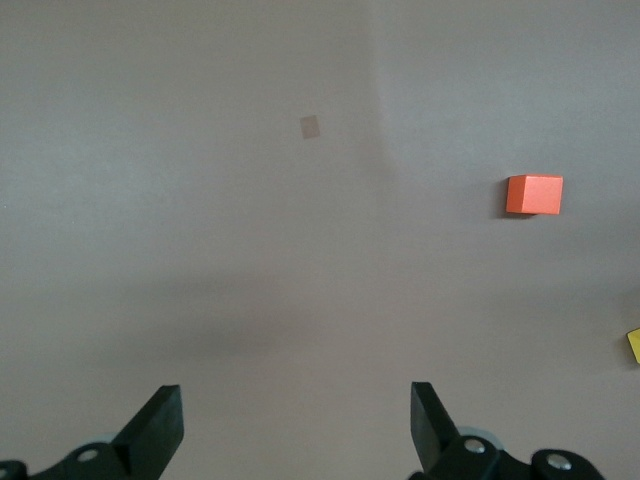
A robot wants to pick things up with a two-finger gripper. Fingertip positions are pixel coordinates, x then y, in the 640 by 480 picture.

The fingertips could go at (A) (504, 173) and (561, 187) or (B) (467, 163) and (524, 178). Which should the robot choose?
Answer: A

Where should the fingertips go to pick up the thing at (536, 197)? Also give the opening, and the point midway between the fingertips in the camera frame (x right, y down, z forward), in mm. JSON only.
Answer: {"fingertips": [[514, 223], [548, 167]], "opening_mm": 85, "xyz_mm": [280, -66, 518]}

